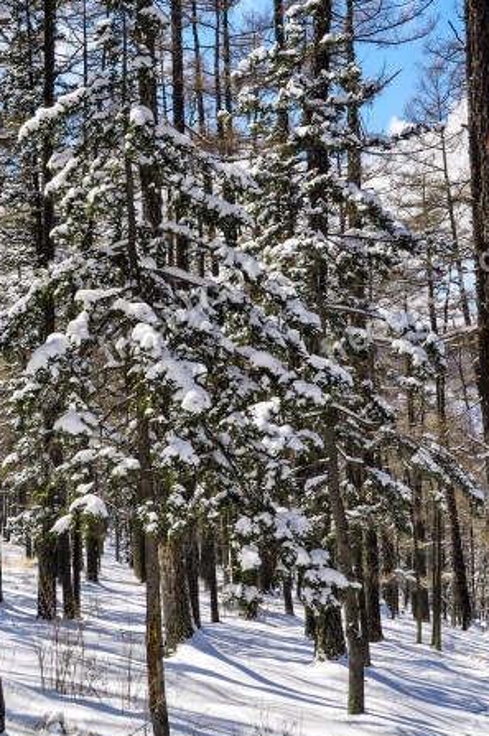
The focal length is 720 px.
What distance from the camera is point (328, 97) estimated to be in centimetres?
987

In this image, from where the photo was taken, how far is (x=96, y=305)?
6.12m

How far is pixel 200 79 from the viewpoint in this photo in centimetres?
1575

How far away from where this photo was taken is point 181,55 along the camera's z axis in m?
13.1

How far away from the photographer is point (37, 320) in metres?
6.01

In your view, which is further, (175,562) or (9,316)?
(175,562)

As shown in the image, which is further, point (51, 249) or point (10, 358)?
point (51, 249)

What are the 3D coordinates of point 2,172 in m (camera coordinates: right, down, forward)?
(-5.57, -4.52, 16.45)

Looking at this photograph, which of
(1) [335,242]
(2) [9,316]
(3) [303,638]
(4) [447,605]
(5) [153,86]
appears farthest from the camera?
(4) [447,605]

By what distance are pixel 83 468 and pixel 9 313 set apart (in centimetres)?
139

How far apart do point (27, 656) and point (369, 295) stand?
9.17 m

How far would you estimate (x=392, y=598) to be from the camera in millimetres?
34932

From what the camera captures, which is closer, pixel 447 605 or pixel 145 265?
pixel 145 265

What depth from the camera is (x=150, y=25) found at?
20.3 ft

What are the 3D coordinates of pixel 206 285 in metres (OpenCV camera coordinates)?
(-0.34, -0.73, 6.37)

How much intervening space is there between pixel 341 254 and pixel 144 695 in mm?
6019

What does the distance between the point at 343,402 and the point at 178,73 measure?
6.68 meters

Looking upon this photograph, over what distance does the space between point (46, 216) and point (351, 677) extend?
9.30m

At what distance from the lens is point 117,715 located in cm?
691

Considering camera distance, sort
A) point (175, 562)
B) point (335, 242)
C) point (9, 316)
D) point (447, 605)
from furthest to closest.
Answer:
point (447, 605) > point (175, 562) > point (335, 242) > point (9, 316)

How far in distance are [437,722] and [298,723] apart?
11.3 feet

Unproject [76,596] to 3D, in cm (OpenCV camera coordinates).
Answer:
(-391, 533, 1680)

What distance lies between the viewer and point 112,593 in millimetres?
23617
